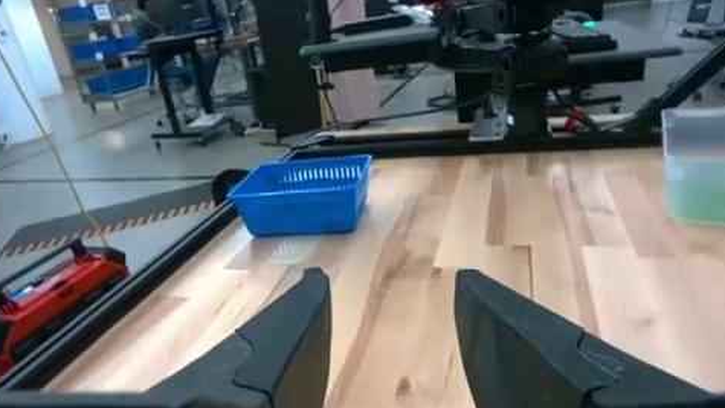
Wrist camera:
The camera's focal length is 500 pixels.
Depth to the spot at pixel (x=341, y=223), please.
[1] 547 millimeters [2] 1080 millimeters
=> 1
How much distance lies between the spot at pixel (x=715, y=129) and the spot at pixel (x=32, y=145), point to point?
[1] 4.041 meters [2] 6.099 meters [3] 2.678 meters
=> 2
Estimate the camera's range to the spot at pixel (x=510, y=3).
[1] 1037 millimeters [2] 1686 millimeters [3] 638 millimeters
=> 3
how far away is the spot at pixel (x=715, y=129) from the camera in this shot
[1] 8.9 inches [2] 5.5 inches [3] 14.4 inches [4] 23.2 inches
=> 4
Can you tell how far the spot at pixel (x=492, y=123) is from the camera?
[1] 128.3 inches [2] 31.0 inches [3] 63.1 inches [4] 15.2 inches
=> 2
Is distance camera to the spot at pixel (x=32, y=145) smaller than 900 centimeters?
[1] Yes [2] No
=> 1
